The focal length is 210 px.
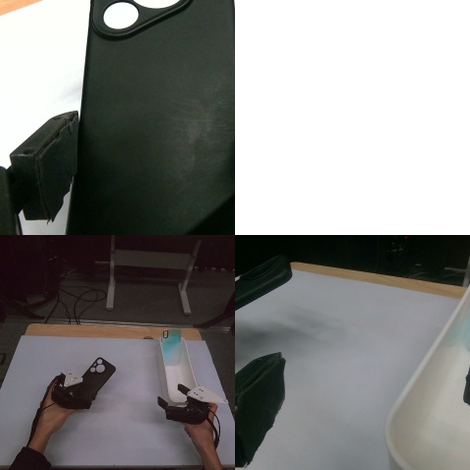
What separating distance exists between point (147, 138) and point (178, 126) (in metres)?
0.014

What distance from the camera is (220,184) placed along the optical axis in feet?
0.256

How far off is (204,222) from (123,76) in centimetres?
6.6

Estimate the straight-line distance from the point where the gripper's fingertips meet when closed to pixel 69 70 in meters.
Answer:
0.153

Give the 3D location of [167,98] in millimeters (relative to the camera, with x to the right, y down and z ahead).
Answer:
(21, -8, 87)

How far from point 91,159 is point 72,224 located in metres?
0.025

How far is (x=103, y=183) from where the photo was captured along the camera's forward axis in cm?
8.3

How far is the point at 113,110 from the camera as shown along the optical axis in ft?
0.290

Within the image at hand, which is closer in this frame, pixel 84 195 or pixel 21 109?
pixel 84 195

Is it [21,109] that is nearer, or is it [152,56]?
[152,56]

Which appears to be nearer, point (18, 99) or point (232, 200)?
point (232, 200)

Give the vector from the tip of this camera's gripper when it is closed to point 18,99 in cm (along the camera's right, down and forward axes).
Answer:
(-11.6, -2.5, 10.4)

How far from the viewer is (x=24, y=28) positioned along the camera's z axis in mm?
279

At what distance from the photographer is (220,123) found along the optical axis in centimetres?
8.3

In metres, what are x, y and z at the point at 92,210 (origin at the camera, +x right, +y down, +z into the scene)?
(-0.009, 0.035, 0.081)

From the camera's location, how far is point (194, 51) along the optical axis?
9.1cm

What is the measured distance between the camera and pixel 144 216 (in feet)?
0.254

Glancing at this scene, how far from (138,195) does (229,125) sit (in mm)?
46

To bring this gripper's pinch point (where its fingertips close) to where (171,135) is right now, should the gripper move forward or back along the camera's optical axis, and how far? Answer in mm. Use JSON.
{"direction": "back", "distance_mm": 28}

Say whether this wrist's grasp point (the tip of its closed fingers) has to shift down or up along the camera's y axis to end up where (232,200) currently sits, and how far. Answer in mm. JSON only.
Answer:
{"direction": "down", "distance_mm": 24}

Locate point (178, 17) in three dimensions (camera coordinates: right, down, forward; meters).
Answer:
(0.029, -0.047, 0.096)

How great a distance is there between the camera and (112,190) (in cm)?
8.2

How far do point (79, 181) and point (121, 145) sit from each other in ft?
0.072

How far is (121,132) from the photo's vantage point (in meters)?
0.086
